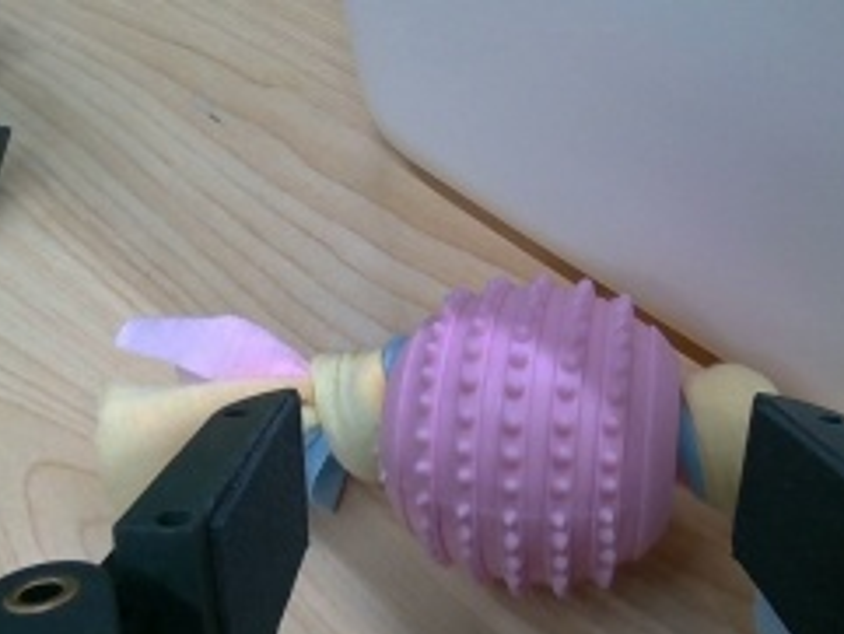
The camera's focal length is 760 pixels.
**Question:** Give the depth of the pink studded ball near <530, 394> relative to the camera. (in centimetres) Just the number.
**Answer:** 11.9

**Question:** How wide must the gripper open to fit around the pink studded ball near <530, 394>? (in centimetres) Just the number.
**Answer:** 4.2

